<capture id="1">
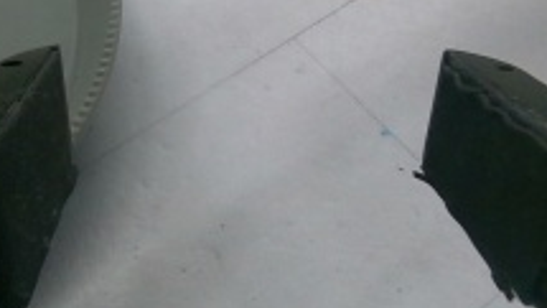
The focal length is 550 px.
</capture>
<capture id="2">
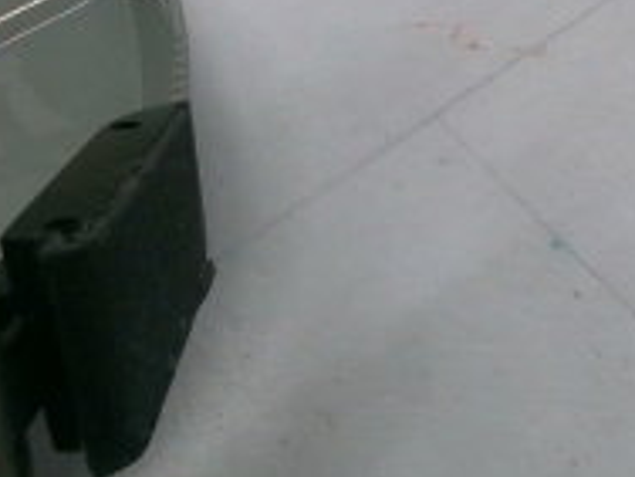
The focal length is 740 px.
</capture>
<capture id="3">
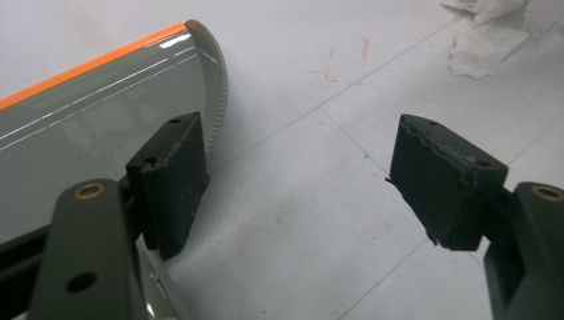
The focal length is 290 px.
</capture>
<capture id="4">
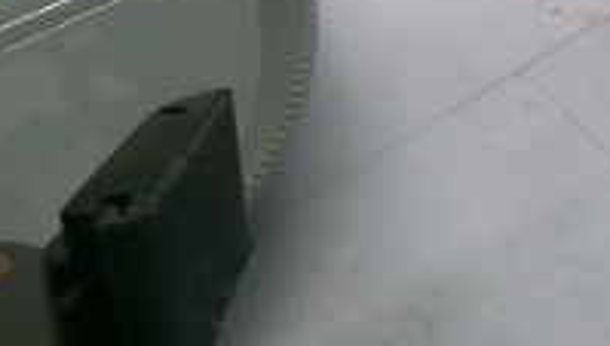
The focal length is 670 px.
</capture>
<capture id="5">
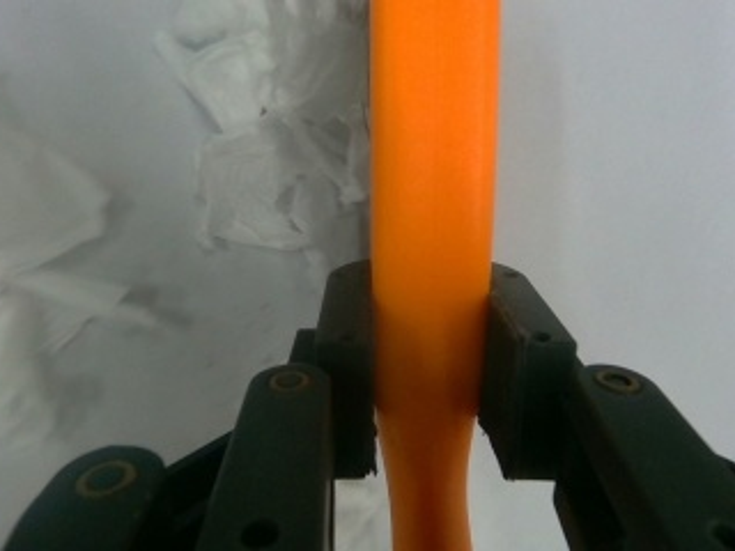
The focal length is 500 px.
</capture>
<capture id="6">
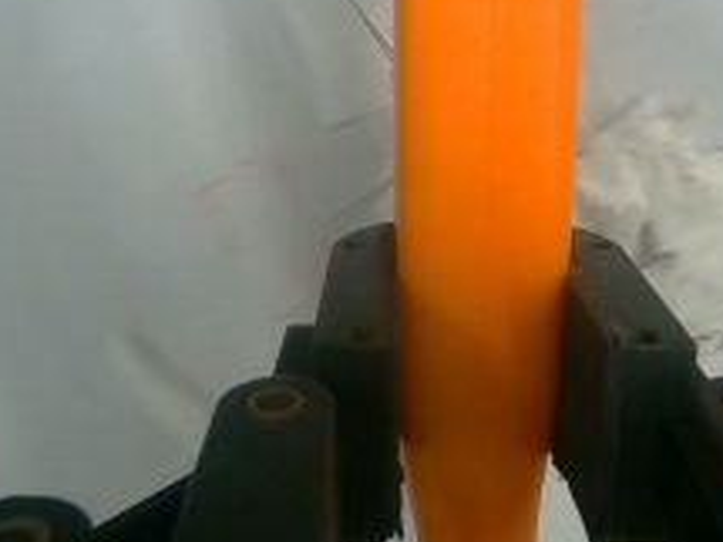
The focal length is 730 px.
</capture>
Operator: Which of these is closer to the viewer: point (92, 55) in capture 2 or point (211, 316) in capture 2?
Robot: point (211, 316) in capture 2
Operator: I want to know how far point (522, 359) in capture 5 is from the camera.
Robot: 7.5cm
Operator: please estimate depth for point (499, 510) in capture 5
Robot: 17.4cm
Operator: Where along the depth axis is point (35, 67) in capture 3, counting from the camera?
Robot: 20.1cm
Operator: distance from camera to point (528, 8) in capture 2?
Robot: 18.3cm
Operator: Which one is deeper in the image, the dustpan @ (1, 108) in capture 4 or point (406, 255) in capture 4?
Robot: the dustpan @ (1, 108) in capture 4
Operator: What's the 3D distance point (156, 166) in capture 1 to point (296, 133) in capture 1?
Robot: 4.2cm
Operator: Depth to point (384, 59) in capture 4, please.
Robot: 18.1cm
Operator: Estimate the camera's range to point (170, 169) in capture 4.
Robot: 8.3cm
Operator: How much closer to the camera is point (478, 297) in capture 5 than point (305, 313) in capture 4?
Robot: 5.8cm
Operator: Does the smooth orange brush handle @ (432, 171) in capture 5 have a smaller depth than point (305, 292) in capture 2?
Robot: yes
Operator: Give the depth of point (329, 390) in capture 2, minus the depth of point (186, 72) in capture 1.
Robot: -2.4cm
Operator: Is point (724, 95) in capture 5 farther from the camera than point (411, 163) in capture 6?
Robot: yes
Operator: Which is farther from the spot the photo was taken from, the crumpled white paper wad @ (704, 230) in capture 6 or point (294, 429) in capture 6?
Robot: the crumpled white paper wad @ (704, 230) in capture 6
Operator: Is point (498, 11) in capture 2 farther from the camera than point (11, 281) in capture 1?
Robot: yes
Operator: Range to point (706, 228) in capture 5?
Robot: 17.1cm
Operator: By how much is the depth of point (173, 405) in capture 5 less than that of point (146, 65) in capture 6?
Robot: 5.7cm
